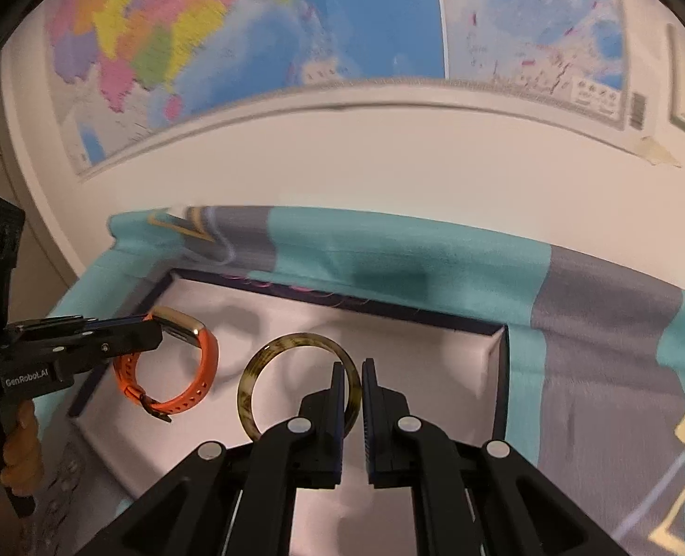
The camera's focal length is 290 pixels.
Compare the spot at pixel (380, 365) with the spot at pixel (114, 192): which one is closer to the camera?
the spot at pixel (380, 365)

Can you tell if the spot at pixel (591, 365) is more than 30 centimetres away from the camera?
no

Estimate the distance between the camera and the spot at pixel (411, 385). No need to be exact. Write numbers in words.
seventeen centimetres

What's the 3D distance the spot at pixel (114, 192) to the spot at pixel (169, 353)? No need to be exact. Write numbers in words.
forty-one centimetres

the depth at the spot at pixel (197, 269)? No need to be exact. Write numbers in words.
twenty-four centimetres

